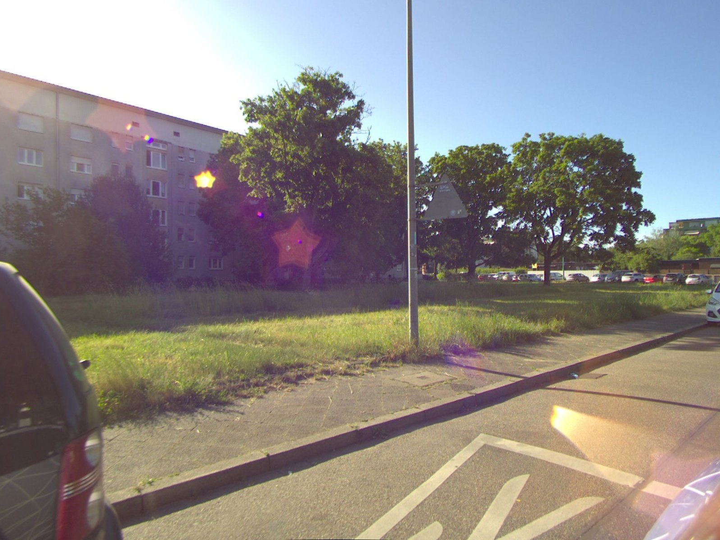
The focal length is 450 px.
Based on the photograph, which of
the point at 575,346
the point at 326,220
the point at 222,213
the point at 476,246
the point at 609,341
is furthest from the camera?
the point at 476,246

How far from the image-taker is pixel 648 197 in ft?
128

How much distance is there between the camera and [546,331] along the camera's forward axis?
10835 millimetres

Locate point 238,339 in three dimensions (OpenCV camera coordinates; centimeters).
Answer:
(-243, 133, 883)

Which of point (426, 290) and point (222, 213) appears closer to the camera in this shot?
point (426, 290)

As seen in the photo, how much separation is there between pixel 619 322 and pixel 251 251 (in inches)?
1046

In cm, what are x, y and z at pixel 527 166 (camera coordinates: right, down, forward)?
(1681, -1012, 4587)

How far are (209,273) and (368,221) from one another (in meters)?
27.7

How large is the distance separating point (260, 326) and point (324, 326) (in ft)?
4.71

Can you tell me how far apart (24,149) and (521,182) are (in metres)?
41.9

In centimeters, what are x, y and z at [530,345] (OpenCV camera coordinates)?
(341, 146, 915)

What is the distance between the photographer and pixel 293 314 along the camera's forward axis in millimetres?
13238

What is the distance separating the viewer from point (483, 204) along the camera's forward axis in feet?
156

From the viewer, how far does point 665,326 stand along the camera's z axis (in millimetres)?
12428

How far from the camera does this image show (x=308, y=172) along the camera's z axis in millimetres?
22363

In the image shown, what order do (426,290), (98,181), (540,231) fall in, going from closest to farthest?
1. (426,290)
2. (98,181)
3. (540,231)

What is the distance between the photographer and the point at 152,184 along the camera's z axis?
4505 cm

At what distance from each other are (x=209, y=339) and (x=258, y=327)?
1.86 meters

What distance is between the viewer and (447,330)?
339 inches

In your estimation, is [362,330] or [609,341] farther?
[609,341]

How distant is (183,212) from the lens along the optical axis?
44.3 m

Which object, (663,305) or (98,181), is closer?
(663,305)

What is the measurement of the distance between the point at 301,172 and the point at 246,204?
22.1m
